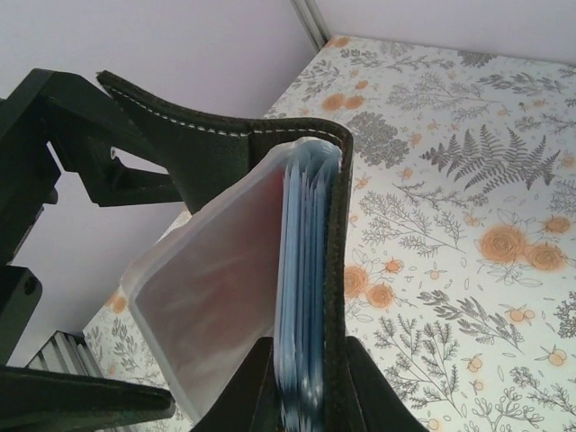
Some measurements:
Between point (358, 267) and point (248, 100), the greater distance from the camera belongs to point (248, 100).
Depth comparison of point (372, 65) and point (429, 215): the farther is point (372, 65).
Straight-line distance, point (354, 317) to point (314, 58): 51 cm.
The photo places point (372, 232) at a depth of 49 cm.
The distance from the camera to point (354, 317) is 44 cm.
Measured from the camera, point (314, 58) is 74 cm away.
